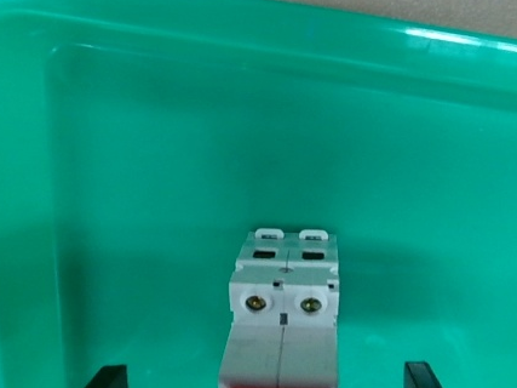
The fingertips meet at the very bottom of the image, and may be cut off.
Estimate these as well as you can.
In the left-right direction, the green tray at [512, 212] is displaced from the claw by 94 millimetres to the right.
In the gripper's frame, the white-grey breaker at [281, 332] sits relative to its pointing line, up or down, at 18 millimetres up.
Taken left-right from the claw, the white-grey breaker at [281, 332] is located 6 millimetres to the right.
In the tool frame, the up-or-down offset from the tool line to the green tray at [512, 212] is 53 millimetres up.
